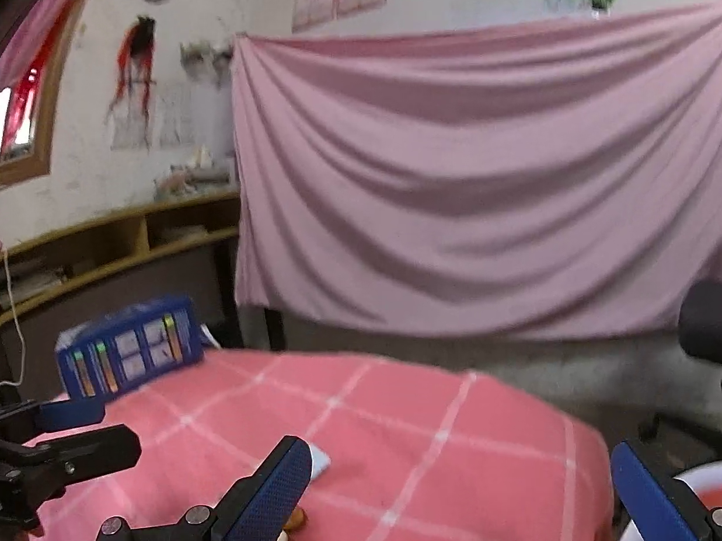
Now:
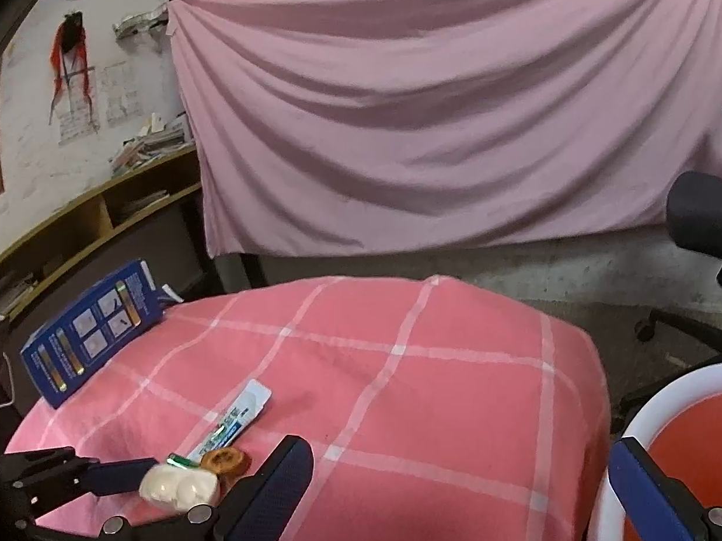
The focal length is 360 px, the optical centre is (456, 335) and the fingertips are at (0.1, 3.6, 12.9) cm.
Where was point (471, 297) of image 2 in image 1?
[506, 396]
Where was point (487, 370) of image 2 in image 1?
[521, 461]
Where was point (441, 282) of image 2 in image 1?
[479, 379]
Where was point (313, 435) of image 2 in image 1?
[366, 499]
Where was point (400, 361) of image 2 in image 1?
[444, 445]
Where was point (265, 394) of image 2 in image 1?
[323, 459]
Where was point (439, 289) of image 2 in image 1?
[478, 385]
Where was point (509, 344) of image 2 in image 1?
[538, 440]
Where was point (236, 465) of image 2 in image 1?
[299, 523]
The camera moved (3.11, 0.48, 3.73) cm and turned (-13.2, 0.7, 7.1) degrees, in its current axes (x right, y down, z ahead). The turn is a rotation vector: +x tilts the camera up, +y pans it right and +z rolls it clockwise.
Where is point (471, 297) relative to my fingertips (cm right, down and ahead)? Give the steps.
In image 1: (506, 396)
Lens distortion: small
Without the rotation = (506, 396) rotated by (13.2, -0.7, -7.1) degrees = (503, 306)
Shift in x = 503 - 471 = 32 px
Pixels from centre = 503 - 456 = 47 px
Depth = (focal length * move right - pixels from centre * move ahead) / shift = (360 * 3.11 - 47 * 3.73) / 32 = (1119.6 - 175.31) / 32 = 944.29 / 32 = 29.5 cm
Right of the camera = (x - centre x) * depth / focal length = (471 - 456) * 29.5 / 360 = 1.2 cm
Down from the camera = (y - centre y) * depth / focal length = (297 - 335) * 29.5 / 360 = -3.1 cm
From the fingertips = (right, down, depth) - fingertips = (1.2, -3.1, 29.5) - (0.1, 3.6, 12.9) = (1.1, -6.7, 16.6) cm
Between the fingers? no
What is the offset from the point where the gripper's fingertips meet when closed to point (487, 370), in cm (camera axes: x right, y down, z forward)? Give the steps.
In image 1: (521, 461)
Lens distortion: too large to triangulate
Depth by eye: about 22.5 cm
Right of the camera = (x - centre x) * depth / focal length = (487 - 456) * 22.5 / 360 = 1.9 cm
Down from the camera = (y - centre y) * depth / focal length = (370 - 335) * 22.5 / 360 = 2.2 cm
From the fingertips = (right, down, depth) - fingertips = (1.9, 2.2, 22.5) - (0.1, 3.6, 12.9) = (1.8, -1.4, 9.6) cm
Between the fingers? no
